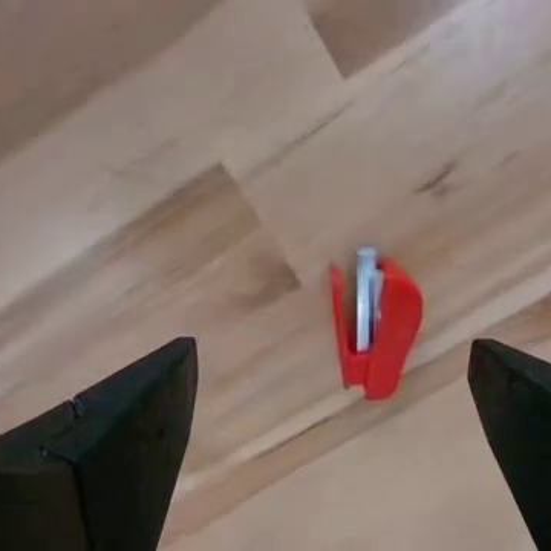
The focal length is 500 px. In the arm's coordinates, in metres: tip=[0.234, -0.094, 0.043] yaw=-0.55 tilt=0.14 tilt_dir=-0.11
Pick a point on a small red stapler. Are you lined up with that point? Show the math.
Small red stapler: pixel (383, 331)
Spot straight below the gripper: (300, 299)
Offset right in the image ≈ 0.022 m
Offset up in the image ≈ -0.005 m
Image right, in the arm's axes = (cos(yaw), sin(yaw)) = (cos(-0.55), sin(-0.55)) = (0.853, -0.523)
Image up, in the arm's axes = (-sin(yaw), cos(yaw)) = (0.523, 0.853)
Move = offset right * image right + offset up * image up = 0.022 * (0.853, -0.523) + (-0.005) * (0.523, 0.853) = (0.016, -0.016) m
New position = tip + move = (0.234, -0.094) + (0.016, -0.016) = (0.250, -0.110) m
Distance to move = sqrt(0.016^2 + (-0.016)^2) = 0.023 m
Lined up (within 0.02 m)? 0.023 >= 0.02, so no
